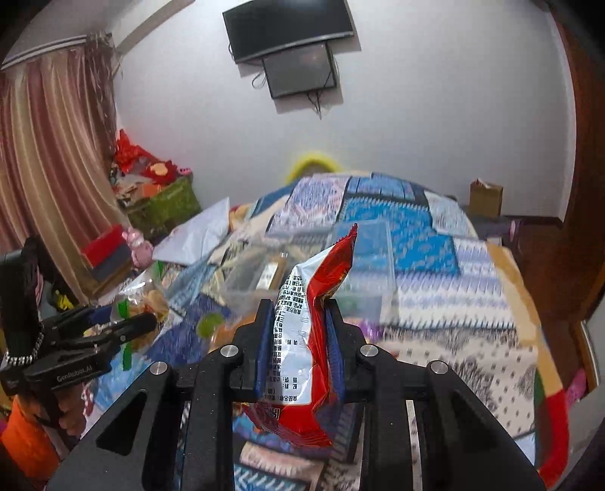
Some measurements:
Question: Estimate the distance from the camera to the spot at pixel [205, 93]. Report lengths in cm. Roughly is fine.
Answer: about 126 centimetres

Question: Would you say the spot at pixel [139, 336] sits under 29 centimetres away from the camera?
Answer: yep

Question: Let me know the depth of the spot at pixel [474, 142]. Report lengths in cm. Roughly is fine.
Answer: about 101 centimetres

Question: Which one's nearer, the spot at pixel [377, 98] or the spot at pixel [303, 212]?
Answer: the spot at pixel [303, 212]

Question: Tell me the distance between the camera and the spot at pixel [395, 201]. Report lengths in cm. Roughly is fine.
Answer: about 55 centimetres

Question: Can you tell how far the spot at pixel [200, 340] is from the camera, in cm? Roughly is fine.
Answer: about 36 centimetres

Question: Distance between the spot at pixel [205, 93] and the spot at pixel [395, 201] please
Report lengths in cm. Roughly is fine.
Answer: about 149 centimetres

